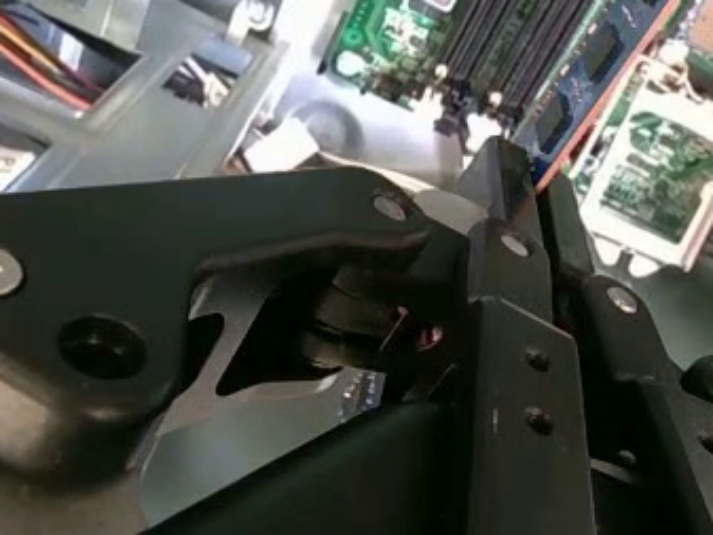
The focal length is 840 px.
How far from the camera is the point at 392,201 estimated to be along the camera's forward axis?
0.115 m

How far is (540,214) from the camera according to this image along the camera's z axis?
0.461 feet

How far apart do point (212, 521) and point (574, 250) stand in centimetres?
8.0

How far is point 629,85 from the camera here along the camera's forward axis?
0.871ft

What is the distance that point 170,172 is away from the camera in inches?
8.31

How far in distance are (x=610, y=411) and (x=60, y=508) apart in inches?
2.40

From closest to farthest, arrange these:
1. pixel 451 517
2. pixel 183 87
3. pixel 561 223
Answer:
pixel 451 517 → pixel 561 223 → pixel 183 87

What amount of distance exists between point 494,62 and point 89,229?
0.693 ft

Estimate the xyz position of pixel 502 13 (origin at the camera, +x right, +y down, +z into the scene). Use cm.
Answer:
(4.7, -8.2, 26.2)

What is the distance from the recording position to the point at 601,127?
274mm

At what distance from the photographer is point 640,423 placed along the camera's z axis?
0.092m

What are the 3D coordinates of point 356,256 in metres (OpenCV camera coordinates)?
(0.000, -0.001, 0.104)

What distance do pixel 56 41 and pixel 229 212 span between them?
220mm

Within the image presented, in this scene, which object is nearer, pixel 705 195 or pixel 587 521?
pixel 587 521

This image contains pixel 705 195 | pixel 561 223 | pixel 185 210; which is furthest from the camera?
pixel 705 195

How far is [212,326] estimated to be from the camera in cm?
9.5

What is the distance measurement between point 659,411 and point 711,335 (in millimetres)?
211

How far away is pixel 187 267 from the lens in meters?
0.084

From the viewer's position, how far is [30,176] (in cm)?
19.0

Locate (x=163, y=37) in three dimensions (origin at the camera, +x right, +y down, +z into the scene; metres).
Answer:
(-0.058, -0.071, 0.263)

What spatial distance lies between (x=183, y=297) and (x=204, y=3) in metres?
0.236

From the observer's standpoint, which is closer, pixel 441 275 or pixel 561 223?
pixel 441 275

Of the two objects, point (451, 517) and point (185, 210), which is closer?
point (451, 517)
